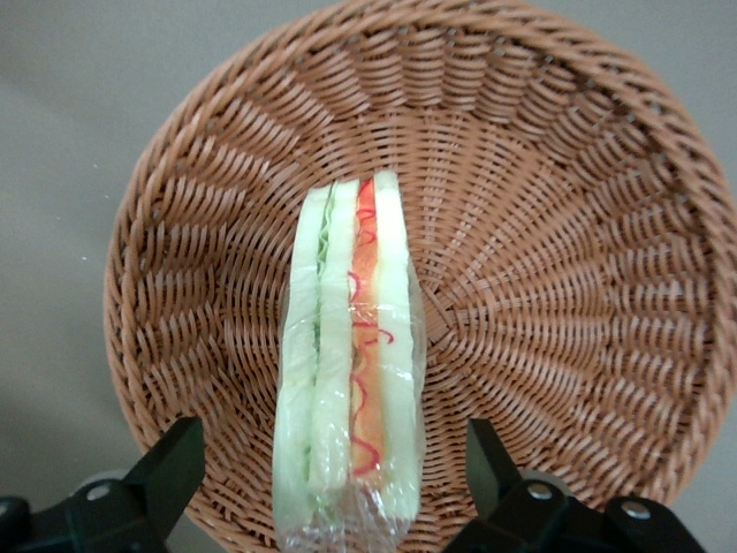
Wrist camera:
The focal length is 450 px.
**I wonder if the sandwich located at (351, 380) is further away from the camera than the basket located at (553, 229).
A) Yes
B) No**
B) No

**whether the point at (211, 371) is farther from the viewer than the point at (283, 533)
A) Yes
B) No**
A) Yes

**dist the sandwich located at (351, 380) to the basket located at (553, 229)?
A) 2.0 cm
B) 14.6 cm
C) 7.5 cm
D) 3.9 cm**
B) 14.6 cm

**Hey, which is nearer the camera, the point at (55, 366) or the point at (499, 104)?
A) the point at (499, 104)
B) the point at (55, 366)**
A) the point at (499, 104)

